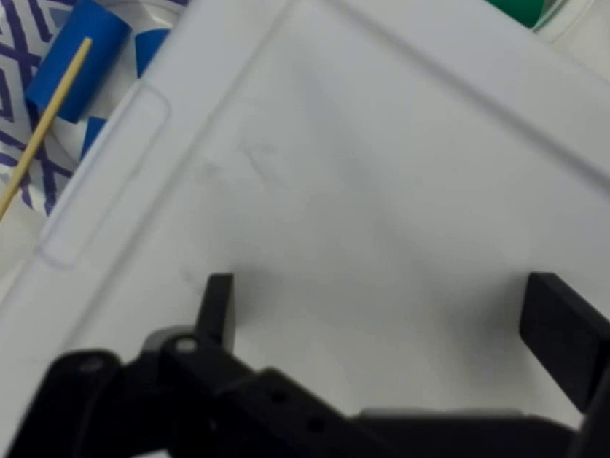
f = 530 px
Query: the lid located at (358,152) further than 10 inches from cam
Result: Nope
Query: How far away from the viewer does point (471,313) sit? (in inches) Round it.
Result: 6
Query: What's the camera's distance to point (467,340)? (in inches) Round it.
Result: 7
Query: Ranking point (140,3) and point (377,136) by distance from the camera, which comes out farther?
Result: point (140,3)
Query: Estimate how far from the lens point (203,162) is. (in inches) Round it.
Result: 6
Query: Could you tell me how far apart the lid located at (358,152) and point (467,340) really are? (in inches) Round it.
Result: 3
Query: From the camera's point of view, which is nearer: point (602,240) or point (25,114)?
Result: point (602,240)
